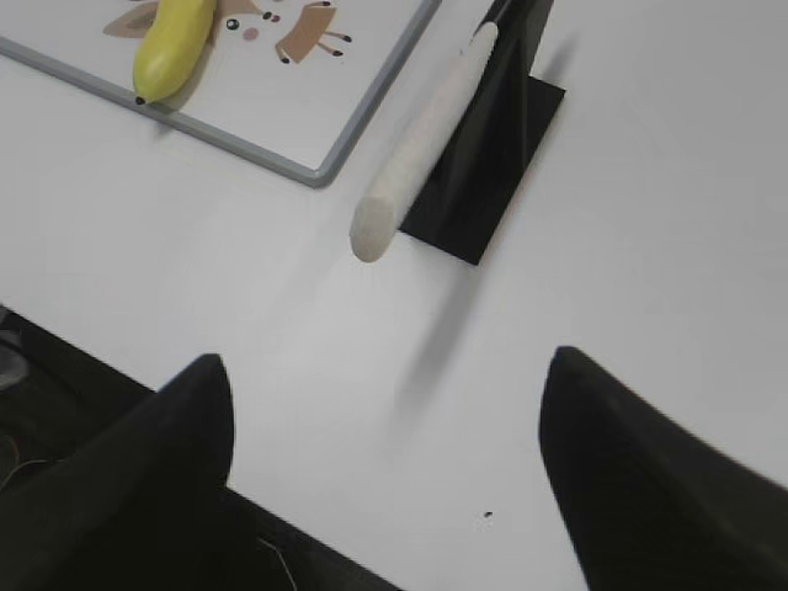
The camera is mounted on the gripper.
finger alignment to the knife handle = Right by 1.7 centimeters, up by 1.8 centimeters.
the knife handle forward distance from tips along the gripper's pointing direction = 15.1 centimeters.
